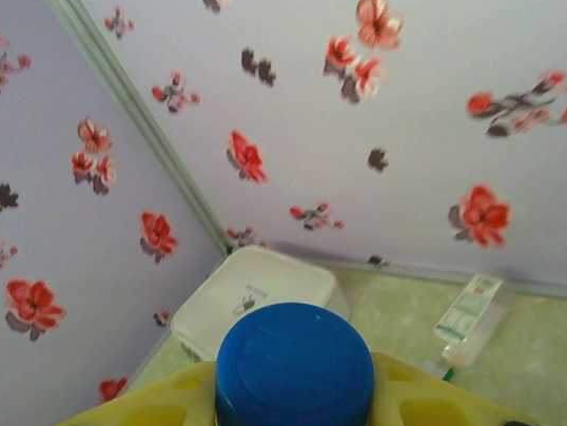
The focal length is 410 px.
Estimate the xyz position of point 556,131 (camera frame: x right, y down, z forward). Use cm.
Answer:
(31.8, -9.5, 47.5)

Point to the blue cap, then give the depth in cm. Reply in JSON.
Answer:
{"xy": [295, 381], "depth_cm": 7.6}

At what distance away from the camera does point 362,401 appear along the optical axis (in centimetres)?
7.1

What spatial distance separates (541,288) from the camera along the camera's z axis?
60.9 centimetres

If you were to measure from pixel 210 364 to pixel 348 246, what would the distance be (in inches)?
28.88

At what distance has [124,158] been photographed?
2.718ft

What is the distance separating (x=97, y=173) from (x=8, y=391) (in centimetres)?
40.7

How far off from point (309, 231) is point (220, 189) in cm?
21.8

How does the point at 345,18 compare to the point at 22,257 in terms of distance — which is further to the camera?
the point at 22,257

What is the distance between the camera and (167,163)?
887 millimetres

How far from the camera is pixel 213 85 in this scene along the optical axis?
27.74 inches

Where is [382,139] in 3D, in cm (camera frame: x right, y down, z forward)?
(14.5, -10.7, 60.5)

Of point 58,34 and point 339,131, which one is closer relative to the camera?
point 339,131

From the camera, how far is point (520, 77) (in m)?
0.458

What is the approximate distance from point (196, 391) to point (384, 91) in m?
0.538

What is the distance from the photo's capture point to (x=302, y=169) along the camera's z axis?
2.394 feet

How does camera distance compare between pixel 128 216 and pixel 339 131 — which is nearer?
pixel 339 131

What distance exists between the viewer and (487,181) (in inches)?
22.12
